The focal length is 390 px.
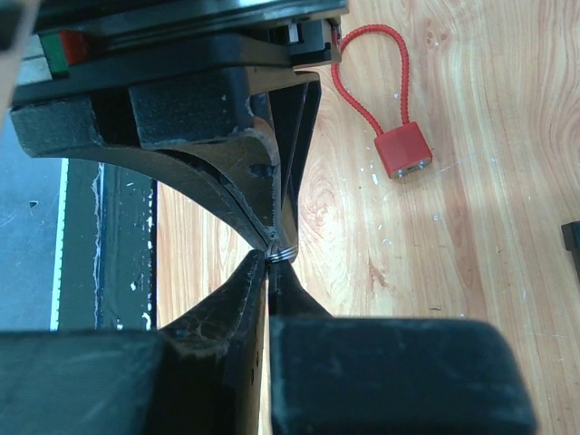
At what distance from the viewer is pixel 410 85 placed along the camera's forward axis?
310 millimetres

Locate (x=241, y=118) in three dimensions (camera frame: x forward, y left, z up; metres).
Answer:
(0.069, 0.009, 0.018)

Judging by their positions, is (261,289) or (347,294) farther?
(347,294)

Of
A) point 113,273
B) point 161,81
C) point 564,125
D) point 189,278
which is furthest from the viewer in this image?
point 113,273

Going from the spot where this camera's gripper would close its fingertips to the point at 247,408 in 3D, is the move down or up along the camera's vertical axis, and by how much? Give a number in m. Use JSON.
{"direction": "down", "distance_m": 0.021}

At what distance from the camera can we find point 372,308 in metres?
0.288

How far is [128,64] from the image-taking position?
68 millimetres

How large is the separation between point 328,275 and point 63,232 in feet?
0.984

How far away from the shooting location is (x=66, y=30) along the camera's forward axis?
69 mm

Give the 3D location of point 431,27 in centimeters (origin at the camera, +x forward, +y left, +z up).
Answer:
(31.2, -11.4, 15.3)

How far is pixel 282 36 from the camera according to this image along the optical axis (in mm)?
107

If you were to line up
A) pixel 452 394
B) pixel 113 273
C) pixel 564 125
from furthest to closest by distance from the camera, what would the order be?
pixel 113 273 → pixel 564 125 → pixel 452 394

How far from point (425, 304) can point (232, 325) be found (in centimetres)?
22.6

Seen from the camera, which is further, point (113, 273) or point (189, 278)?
point (113, 273)

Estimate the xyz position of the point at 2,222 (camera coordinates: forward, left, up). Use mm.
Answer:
(460, 348, -6)

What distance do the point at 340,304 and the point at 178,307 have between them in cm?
14.9

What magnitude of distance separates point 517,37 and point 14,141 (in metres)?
0.555

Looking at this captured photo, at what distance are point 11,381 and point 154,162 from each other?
7.3cm

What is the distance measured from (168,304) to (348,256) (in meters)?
0.173

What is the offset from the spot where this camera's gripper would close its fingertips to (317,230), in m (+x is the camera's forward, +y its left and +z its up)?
(0.166, -0.030, 0.007)

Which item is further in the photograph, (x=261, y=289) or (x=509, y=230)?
(x=509, y=230)

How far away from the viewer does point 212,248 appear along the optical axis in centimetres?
34.8

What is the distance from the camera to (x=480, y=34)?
0.297 m

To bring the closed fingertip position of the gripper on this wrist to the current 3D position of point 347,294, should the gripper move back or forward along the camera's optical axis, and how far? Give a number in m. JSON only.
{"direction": "forward", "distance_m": 0.147}

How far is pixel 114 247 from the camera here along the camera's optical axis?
389 millimetres

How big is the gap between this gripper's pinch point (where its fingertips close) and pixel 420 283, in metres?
0.167

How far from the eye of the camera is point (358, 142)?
31.6 cm
